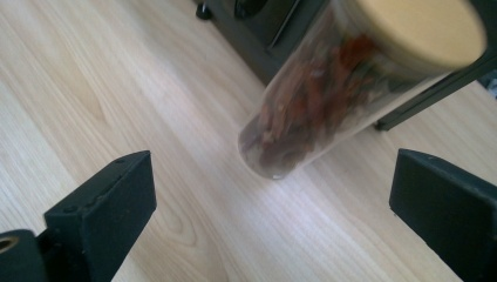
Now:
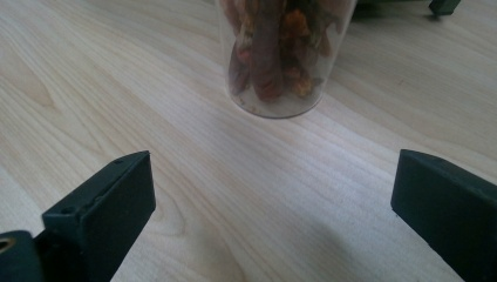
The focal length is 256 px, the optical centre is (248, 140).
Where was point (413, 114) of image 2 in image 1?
[346, 195]
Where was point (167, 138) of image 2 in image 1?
[191, 172]
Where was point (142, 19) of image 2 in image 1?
[182, 58]
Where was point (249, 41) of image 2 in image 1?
[272, 140]
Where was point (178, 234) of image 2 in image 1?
[191, 245]
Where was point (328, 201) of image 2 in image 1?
[285, 242]
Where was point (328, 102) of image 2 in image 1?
[301, 174]
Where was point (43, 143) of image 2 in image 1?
[96, 152]
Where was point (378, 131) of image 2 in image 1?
[324, 202]
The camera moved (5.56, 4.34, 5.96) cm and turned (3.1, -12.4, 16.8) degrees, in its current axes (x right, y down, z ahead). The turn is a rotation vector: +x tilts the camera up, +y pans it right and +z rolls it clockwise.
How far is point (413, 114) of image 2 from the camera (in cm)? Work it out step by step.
In image 1: (346, 195)
Lens distortion: small
Corrected for the turn = (346, 195) rotated by (-3.1, 12.4, -16.8) degrees = (434, 173)
Shift in y = 173 − 114 = 59 px
Pixels from centre = 173 − 140 = 33 px
Depth = (focal length × move down − pixels from centre × move ahead) / shift = (256 × 4.34 − 33 × 5.96) / 59 = (1111.04 − 196.68) / 59 = 914.36 / 59 = 15.5 cm
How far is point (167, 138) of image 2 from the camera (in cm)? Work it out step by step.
In image 1: (191, 172)
Lens distortion: small
Corrected for the turn = (191, 172) rotated by (-3.1, 12.4, -16.8) degrees = (260, 192)
Shift in x = 260 − 167 = 93 px
Pixels from centre = 260 − 248 = 12 px
Depth = (focal length × move right − pixels from centre × move ahead) / shift = (256 × 5.56 − 12 × 5.96) / 93 = (1423.36 − 71.52) / 93 = 1351.84 / 93 = 14.5 cm
